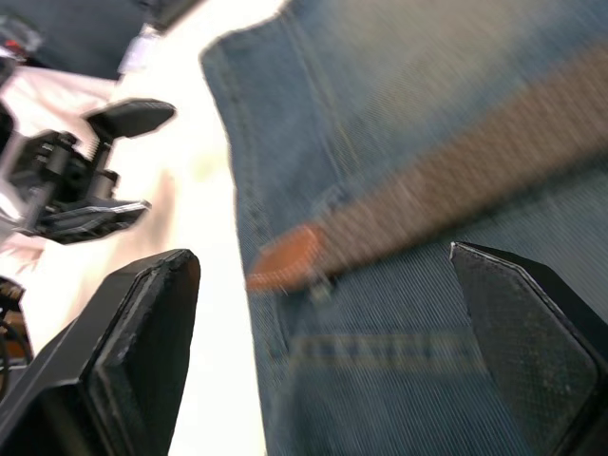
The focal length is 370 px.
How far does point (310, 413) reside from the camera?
0.468ft

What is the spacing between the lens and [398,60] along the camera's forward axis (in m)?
0.211

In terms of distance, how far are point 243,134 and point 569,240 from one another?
212 millimetres

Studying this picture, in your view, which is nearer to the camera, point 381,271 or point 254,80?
point 381,271

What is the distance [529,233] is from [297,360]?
10.1 cm

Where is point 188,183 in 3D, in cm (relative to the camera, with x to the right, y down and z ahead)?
(-9.5, -3.4, 30.7)

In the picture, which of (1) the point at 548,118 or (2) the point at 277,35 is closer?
(1) the point at 548,118

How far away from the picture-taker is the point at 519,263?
0.074 metres

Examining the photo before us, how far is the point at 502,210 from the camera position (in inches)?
5.02

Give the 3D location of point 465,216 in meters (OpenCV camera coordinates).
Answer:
(0.056, -0.003, 0.130)

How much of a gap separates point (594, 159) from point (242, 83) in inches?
9.65

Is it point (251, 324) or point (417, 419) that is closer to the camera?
point (417, 419)

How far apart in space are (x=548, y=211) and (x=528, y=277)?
2.58 inches

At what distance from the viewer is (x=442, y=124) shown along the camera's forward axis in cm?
17.4

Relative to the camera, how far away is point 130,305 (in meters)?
0.066

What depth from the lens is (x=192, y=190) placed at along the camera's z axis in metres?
0.300

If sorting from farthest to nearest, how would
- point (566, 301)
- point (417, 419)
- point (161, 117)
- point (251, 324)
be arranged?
1. point (161, 117)
2. point (251, 324)
3. point (417, 419)
4. point (566, 301)

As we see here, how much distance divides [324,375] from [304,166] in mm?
116

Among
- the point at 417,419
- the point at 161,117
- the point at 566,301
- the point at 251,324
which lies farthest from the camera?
the point at 161,117

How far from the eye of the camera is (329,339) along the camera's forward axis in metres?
0.152

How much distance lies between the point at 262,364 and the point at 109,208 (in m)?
0.129

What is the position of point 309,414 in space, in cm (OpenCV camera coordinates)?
(0.2, 7.3, 14.3)

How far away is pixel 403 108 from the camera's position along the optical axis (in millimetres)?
195
